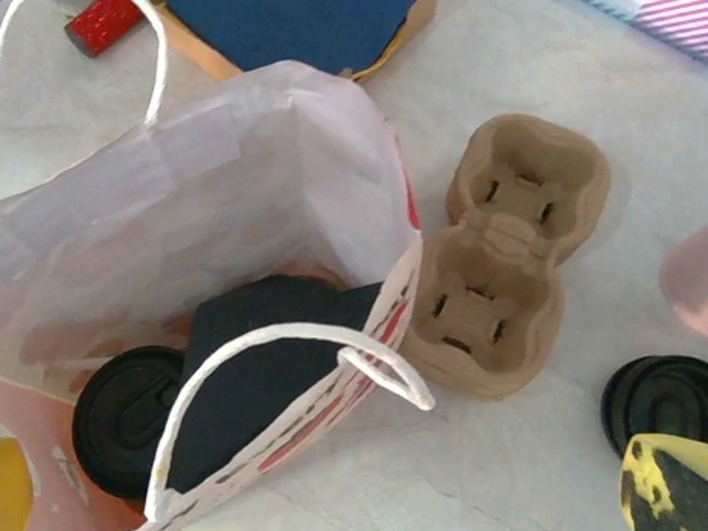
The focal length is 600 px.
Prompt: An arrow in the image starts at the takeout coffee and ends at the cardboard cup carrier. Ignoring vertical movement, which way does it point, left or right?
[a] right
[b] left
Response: [a]

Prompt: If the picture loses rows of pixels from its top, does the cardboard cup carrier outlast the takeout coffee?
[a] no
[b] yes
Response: [a]

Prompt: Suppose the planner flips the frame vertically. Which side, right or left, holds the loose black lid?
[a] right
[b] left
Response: [a]

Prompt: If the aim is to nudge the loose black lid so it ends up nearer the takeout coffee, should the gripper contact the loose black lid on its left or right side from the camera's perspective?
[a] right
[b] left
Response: [a]

